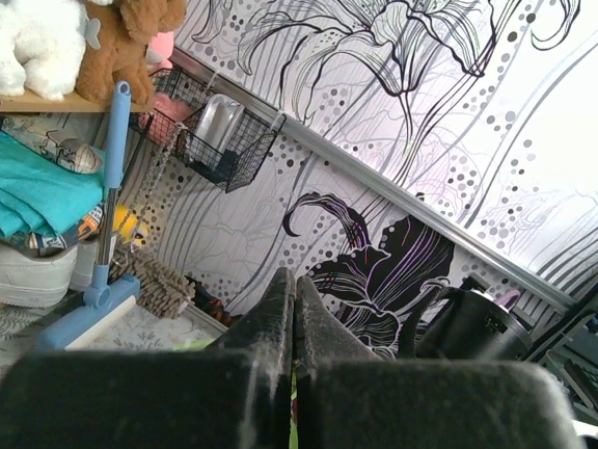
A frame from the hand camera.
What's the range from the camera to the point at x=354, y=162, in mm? roughly 818 millimeters
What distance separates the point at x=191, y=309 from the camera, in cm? roughly 87.1 centimeters
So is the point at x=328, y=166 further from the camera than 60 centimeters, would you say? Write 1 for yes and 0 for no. 1
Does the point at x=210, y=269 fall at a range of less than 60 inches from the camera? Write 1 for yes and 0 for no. 1
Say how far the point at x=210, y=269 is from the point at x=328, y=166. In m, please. roughly 0.384 meters
